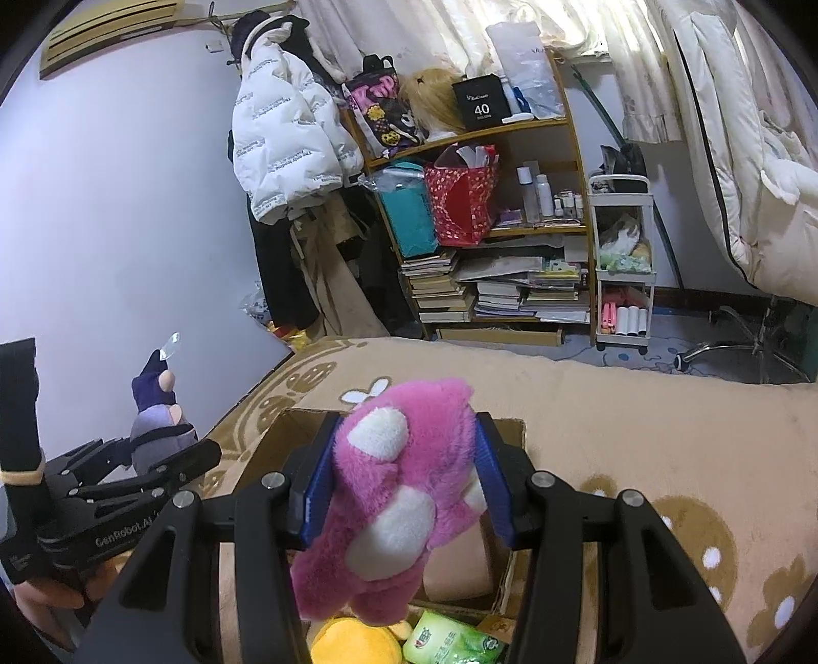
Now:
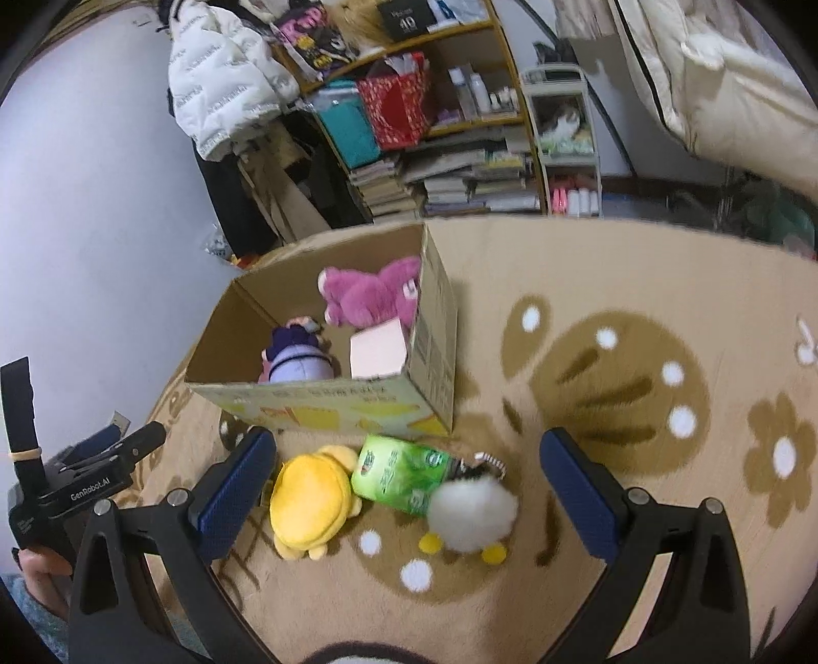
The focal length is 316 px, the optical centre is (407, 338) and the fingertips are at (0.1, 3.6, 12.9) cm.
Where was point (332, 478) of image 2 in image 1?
[385, 648]
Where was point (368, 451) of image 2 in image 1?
[425, 628]
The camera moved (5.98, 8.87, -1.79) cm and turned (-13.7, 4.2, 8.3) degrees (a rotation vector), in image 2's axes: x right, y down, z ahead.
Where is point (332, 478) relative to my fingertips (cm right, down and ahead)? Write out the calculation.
Same point in image 1: (385, 648)
Lens distortion: too large to triangulate
Estimated depth ≈ 22.1 cm
Right of the camera ≈ -5.8 cm
Down from the camera ≈ 10.8 cm
Offset = (right, down, depth) - fingertips = (-5.8, 10.8, 22.1) - (0.1, 3.6, 12.9) = (-5.9, 7.2, 9.2) cm
Between the fingers? no
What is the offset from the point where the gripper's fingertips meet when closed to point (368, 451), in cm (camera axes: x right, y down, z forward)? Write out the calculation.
Same point in image 1: (425, 628)
Lens distortion: too large to triangulate
Estimated depth ≈ 23.7 cm
Right of the camera ≈ -3.1 cm
Down from the camera ≈ 8.9 cm
Offset = (right, down, depth) - fingertips = (-3.1, 8.9, 23.7) - (0.1, 3.6, 12.9) = (-3.2, 5.3, 10.8) cm
Between the fingers? no
